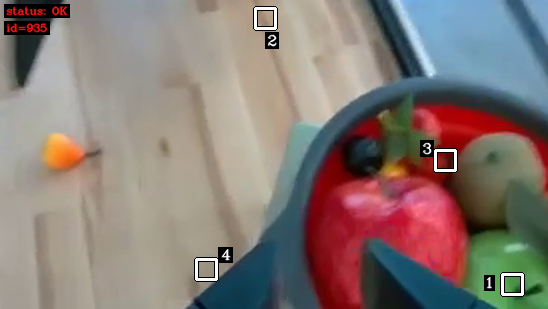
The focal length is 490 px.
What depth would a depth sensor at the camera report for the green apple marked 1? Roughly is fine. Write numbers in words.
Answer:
Twenty-four centimetres
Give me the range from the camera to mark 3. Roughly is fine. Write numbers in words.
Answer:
Twenty-eight centimetres
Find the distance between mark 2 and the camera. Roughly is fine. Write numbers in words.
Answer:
Fifty-eight centimetres
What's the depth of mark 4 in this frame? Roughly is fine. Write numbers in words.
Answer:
Forty-three centimetres
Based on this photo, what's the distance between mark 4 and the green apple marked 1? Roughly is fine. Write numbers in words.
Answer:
Twenty-seven centimetres
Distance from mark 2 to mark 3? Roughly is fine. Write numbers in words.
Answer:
Thirty-six centimetres
